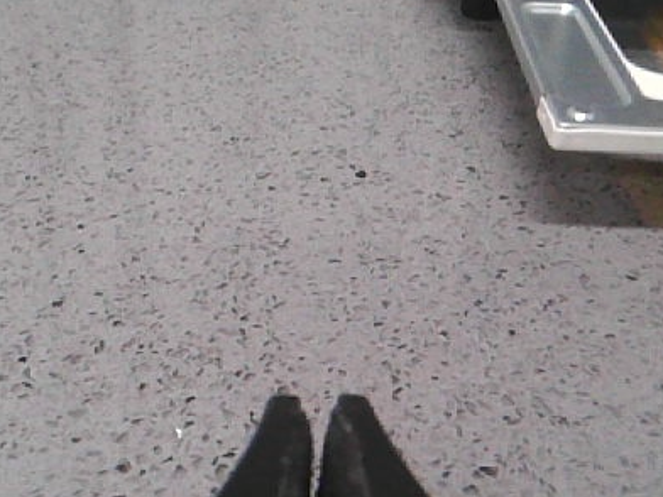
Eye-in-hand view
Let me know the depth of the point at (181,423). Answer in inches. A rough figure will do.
It's 7 inches away.

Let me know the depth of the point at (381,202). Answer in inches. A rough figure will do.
It's 10 inches away.

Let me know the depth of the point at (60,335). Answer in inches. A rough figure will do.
It's 8 inches away.

